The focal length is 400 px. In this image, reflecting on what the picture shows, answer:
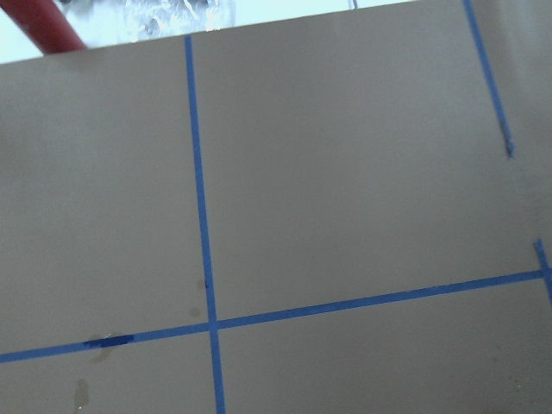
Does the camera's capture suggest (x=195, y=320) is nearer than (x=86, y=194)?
Yes

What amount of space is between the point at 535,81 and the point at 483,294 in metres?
0.299

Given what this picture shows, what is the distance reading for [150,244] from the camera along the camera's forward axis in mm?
499

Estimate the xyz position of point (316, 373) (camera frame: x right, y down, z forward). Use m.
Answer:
(0.045, 0.187, 0.456)

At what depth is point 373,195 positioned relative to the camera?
506mm

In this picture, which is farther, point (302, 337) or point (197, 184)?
point (197, 184)

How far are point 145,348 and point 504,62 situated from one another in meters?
0.595

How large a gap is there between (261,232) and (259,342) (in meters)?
0.130

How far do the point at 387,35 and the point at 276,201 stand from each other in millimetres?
285

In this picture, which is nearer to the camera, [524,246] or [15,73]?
[524,246]

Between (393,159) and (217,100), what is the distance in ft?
0.810

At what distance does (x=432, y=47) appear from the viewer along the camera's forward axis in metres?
0.554

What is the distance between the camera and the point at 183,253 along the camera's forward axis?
1.623 feet

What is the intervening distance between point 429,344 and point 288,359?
0.162m

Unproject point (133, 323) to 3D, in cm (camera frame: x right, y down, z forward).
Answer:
(-17.0, 13.6, 47.6)

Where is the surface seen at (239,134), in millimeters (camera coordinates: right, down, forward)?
(-49, -98, 531)

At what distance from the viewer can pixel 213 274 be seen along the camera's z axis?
0.487 m

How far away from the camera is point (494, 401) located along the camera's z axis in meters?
0.443

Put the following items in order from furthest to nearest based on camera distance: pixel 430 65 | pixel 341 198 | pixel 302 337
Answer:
pixel 430 65, pixel 341 198, pixel 302 337

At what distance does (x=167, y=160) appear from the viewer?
0.525m

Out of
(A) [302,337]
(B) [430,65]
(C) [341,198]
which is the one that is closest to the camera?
(A) [302,337]

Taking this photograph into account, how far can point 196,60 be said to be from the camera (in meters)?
0.560

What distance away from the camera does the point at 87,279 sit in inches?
19.32
